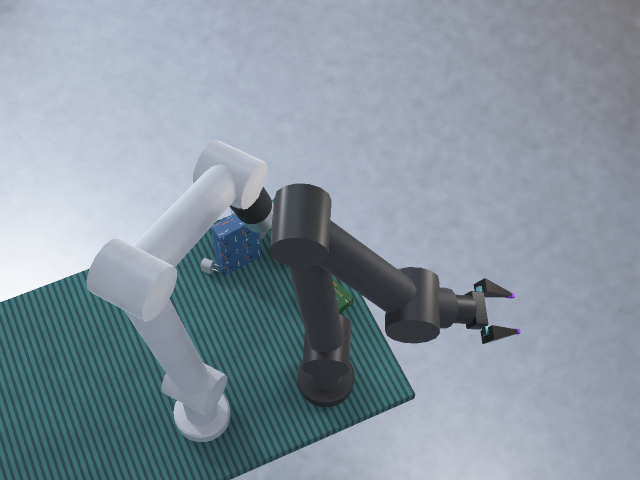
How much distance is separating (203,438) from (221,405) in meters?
0.08

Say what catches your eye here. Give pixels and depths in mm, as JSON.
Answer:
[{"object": "box", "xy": [234, 244], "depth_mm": 2156}]

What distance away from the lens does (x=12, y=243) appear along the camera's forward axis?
321.9cm

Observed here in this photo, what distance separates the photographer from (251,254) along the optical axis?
223.6cm

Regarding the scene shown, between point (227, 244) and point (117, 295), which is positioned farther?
point (227, 244)

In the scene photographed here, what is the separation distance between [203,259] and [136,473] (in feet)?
1.63

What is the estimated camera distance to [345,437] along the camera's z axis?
9.490 feet

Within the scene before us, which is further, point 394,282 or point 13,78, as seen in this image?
point 13,78

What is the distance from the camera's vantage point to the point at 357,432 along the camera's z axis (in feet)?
9.52

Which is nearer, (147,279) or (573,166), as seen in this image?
(147,279)

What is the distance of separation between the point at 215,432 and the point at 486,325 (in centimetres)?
63.4

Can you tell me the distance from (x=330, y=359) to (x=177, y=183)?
1.60 m

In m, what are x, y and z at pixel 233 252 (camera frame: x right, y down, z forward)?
(-0.193, 0.028, 2.181)

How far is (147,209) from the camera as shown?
10.799 ft

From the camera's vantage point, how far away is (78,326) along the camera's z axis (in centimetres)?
217.4

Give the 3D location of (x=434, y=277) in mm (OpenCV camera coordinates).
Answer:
(197, 65, 1686)

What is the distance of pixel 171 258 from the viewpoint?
4.774 ft

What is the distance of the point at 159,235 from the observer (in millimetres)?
1462
